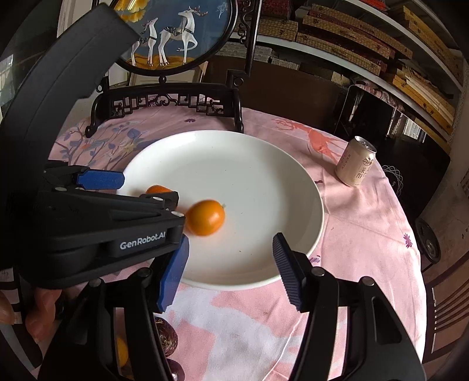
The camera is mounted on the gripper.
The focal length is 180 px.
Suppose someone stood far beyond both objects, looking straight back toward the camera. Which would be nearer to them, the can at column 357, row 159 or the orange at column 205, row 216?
the can
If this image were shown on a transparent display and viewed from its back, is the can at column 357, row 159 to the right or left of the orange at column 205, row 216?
left
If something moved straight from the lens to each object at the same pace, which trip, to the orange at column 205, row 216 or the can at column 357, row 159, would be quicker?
the orange
